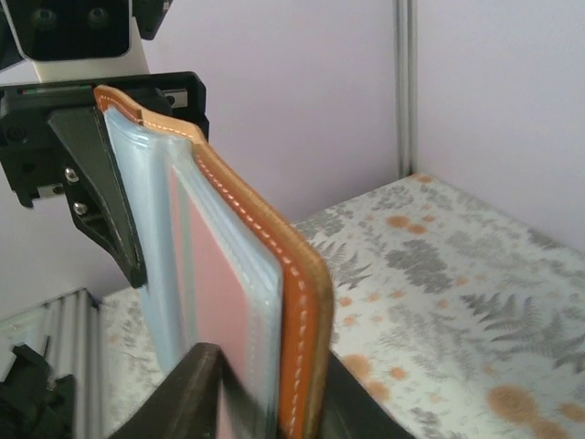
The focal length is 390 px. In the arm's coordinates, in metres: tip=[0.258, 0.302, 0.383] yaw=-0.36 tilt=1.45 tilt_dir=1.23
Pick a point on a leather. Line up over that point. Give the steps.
Leather: pixel (307, 301)
Going straight down, the gripper lands at: (264, 362)
Gap right in the image ≈ 0.013 m
Gap up in the image ≈ -0.017 m, after correcting for the viewing angle (in raw pixels, the point is above the landing spot)
Image right, in the arm's axes = (cos(yaw), sin(yaw)) = (cos(-0.36), sin(-0.36)) = (0.936, -0.352)
Image up, in the arm's axes = (-sin(yaw), cos(yaw)) = (0.352, 0.936)
Move = gap right * image right + gap up * image up = 0.013 * (0.936, -0.352) + (-0.017) * (0.352, 0.936) = (0.006, -0.020) m
New position = tip + move = (0.258, 0.302) + (0.006, -0.020) = (0.264, 0.282) m
Distance to move = sqrt(0.006^2 + (-0.020)^2) = 0.021 m
Lined up already (within 0.02 m)? 0.021 >= 0.02, so no
